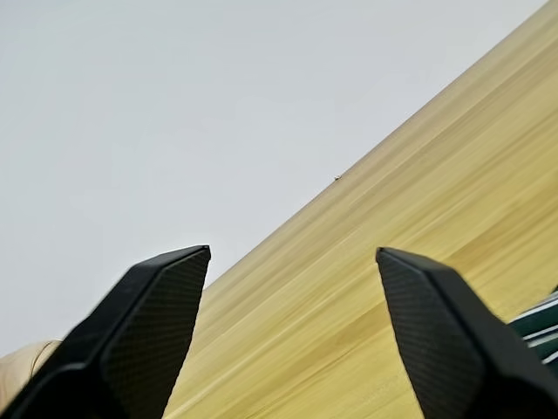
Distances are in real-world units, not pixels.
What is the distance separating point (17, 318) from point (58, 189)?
0.486m

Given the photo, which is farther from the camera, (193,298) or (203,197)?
(203,197)

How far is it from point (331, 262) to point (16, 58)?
36.51 inches

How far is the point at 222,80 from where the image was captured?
26.53 inches

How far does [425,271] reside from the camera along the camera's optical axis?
6.8 cm

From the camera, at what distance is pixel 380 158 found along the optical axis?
2.154ft

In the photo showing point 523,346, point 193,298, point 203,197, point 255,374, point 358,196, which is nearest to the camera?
point 523,346

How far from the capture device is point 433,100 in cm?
71.5

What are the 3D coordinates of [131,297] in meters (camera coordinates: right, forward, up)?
(-0.035, 0.061, -0.016)

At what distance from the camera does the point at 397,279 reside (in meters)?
0.082

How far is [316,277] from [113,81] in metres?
0.705

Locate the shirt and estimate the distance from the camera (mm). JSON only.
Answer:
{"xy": [540, 326], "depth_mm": 188}

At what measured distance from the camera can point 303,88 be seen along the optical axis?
0.684m

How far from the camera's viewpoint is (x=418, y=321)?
0.231 ft

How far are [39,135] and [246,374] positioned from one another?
0.820 meters

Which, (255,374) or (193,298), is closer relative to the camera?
(193,298)

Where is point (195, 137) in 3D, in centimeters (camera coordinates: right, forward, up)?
(-23.4, 71.6, 24.3)

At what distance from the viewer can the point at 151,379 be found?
64mm
